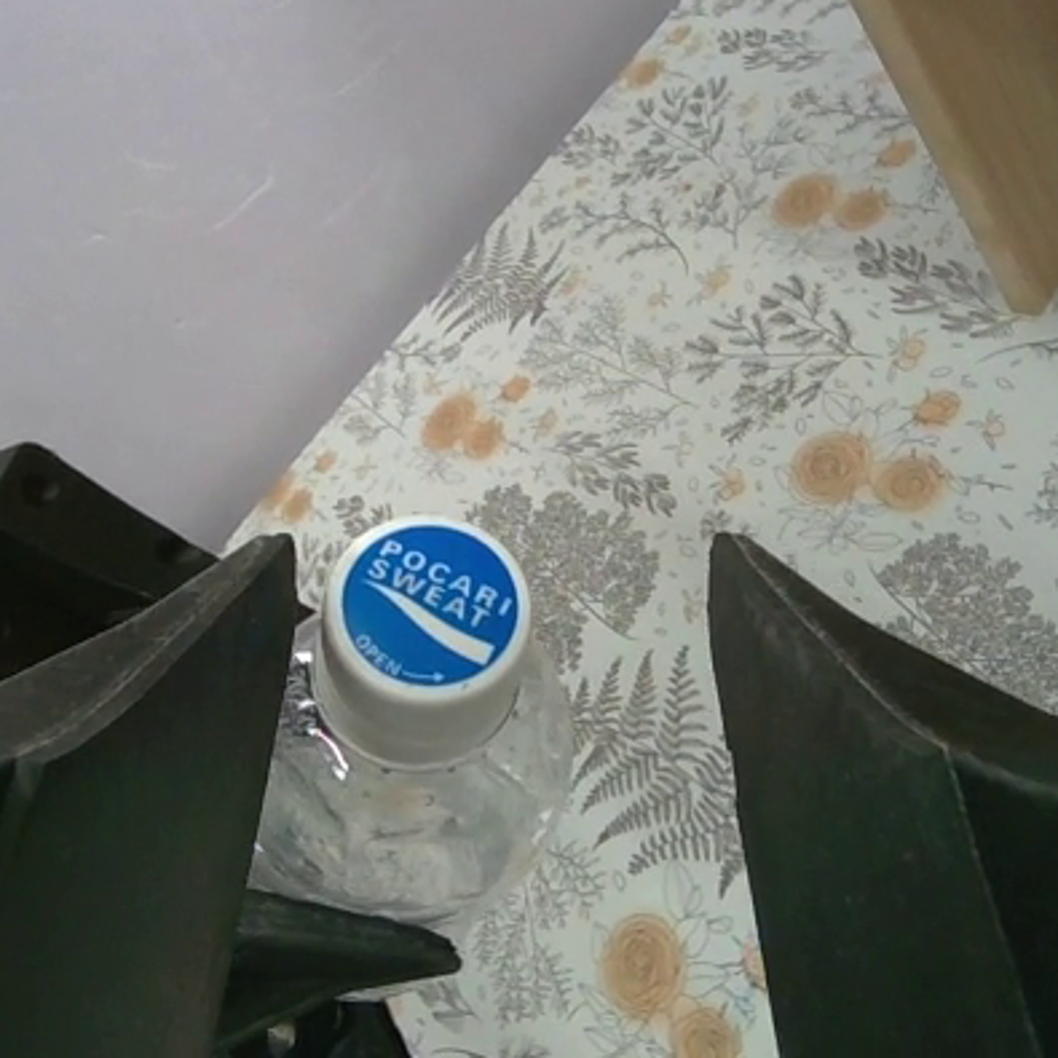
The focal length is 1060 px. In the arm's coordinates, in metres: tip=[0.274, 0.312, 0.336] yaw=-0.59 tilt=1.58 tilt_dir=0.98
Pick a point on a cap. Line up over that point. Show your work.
Cap: at (429, 628)
Where the gripper would land: (500, 562)
Offset right in the image: about -0.007 m
Offset up in the image: about -0.011 m
Image right, in the arm's axes = (cos(yaw), sin(yaw)) = (cos(-0.59), sin(-0.59)) = (0.831, -0.556)
Image up, in the arm's axes = (-sin(yaw), cos(yaw)) = (0.556, 0.831)
Move = offset right * image right + offset up * image up = -0.007 * (0.831, -0.556) + (-0.011) * (0.556, 0.831) = (-0.012, -0.005) m
Target = tip + move = (0.274, 0.312) + (-0.012, -0.005) = (0.262, 0.307) m
Distance to move = sqrt((-0.012)^2 + (-0.005)^2) = 0.013 m
Lined up already (within 0.02 m)? 0.013 < 0.02, so yes
